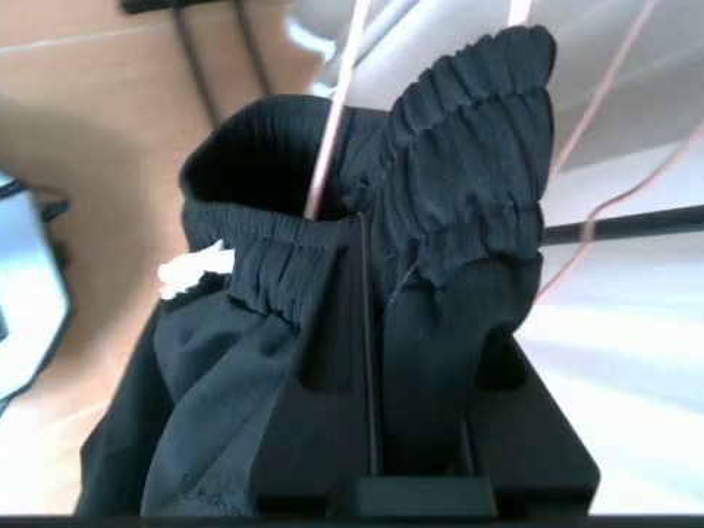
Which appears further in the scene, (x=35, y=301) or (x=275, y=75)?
(x=275, y=75)

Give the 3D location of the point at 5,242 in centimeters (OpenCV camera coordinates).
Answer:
(-60.4, -3.7, 82.3)

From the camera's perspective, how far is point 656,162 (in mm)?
615

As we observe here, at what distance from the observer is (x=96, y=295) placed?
106.4 centimetres

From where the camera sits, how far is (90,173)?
1.065 m

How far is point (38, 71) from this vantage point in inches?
40.48

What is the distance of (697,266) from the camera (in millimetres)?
612

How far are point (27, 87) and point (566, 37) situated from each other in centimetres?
106.8

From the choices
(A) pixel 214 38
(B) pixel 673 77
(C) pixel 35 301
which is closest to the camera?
(B) pixel 673 77

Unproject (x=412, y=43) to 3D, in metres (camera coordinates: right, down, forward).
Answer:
(0.125, -0.451, 0.965)

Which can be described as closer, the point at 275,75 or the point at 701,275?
the point at 701,275

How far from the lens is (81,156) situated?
3.470 feet

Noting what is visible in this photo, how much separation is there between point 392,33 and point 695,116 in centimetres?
64.5

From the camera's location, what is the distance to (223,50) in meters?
1.179

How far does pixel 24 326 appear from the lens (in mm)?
841

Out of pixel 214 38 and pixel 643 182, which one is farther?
pixel 214 38

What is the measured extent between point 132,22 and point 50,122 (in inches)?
11.77

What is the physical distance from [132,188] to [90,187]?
0.088m

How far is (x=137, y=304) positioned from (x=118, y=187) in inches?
10.72

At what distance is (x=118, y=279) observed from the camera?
1.082 meters

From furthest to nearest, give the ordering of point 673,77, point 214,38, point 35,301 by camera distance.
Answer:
1. point 214,38
2. point 35,301
3. point 673,77

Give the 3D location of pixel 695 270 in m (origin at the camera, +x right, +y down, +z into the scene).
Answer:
(0.457, 0.009, 0.617)

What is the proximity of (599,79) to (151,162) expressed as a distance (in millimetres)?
935
